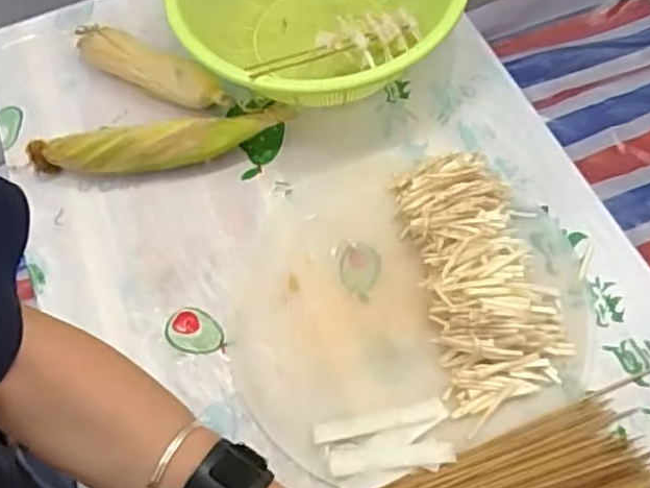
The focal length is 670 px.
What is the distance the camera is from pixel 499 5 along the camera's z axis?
5.637ft

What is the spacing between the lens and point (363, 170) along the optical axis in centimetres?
71.7

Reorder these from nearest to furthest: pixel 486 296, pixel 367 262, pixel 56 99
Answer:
1. pixel 486 296
2. pixel 367 262
3. pixel 56 99

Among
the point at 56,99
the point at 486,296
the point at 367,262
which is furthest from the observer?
the point at 56,99

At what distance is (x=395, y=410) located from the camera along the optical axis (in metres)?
0.601

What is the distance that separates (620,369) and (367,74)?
1.210 ft

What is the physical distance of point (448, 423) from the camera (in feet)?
1.949

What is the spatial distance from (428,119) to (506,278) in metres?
0.220

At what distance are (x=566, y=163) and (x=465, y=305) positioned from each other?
0.219 meters

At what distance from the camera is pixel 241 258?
683mm

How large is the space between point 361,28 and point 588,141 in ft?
3.179

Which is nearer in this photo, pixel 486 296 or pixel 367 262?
pixel 486 296

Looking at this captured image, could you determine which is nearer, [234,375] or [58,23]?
[234,375]

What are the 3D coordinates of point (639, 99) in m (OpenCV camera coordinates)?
(0.747, -0.344, 1.572)

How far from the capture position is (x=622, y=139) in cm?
151.9

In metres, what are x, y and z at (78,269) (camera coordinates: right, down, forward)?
(-0.253, 0.026, 0.687)

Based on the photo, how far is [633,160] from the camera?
150.1cm

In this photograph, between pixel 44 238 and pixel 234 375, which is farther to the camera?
pixel 44 238

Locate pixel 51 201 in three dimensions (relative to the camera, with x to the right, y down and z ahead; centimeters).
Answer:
(-29.2, -4.5, 71.4)

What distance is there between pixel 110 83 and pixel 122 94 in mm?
19

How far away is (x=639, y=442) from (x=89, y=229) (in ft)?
1.870

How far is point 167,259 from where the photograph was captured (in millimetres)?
687

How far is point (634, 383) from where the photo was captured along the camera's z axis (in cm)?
60.7
